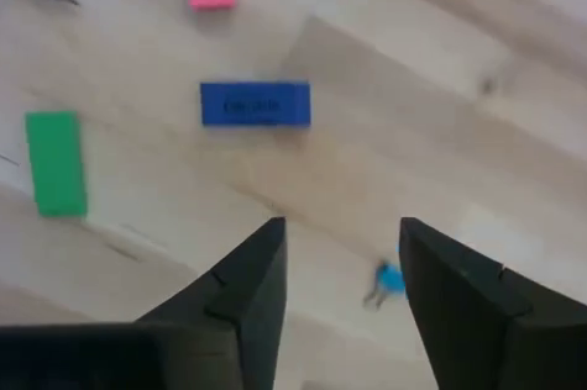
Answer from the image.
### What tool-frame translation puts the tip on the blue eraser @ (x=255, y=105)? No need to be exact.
left: 4 centimeters; up: 2 centimeters; forward: 9 centimeters

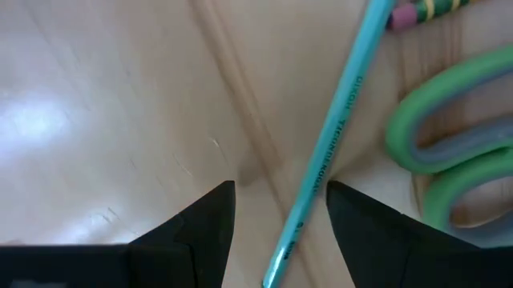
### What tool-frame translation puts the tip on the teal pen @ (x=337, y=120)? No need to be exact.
right: 2 centimeters; up: 3 centimeters; back: 0 centimeters

